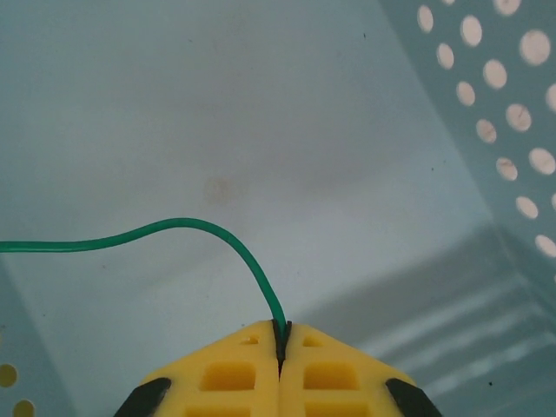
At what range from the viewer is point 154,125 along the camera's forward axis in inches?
5.64

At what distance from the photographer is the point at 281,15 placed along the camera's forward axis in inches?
5.51

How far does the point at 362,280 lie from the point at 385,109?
69 millimetres

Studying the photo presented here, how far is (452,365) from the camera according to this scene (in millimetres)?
138

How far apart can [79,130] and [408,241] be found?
0.476 ft

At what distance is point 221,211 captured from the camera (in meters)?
0.14

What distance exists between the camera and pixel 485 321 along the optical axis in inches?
5.39

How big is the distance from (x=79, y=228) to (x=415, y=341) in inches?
5.81

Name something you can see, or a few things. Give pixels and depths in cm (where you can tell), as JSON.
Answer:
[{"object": "thin green cable", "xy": [175, 223]}, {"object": "blue basket", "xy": [486, 78], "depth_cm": 10.5}]

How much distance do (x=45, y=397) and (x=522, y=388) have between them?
189 mm

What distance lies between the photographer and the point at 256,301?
0.464 feet

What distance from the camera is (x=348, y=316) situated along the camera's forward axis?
0.14 meters

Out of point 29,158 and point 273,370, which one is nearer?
point 273,370

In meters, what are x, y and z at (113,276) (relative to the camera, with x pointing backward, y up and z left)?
(-0.144, -0.028, 0.069)

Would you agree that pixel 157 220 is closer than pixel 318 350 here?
No

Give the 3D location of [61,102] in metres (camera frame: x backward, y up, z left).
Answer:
(-0.145, 0.047, 0.093)

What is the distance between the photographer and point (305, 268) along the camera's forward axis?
0.460 ft

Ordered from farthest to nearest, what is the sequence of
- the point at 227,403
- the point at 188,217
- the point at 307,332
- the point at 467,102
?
the point at 188,217 → the point at 467,102 → the point at 307,332 → the point at 227,403
